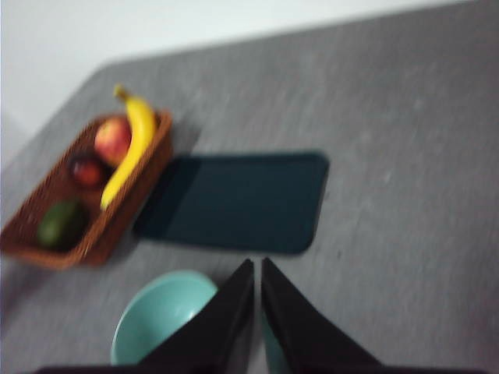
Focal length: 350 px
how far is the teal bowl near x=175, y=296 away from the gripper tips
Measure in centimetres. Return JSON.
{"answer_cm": 29.3}

